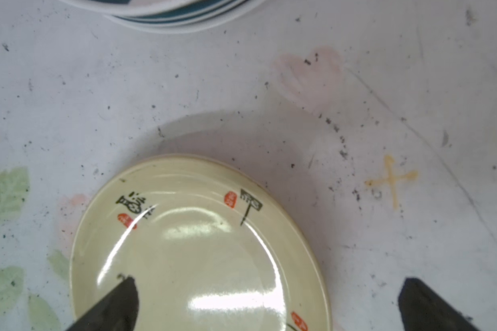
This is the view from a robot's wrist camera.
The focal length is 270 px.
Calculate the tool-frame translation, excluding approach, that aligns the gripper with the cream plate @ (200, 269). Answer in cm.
It's 4.0 centimeters to the left and 4.9 centimeters down.
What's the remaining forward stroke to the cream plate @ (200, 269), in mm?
51 millimeters ahead.
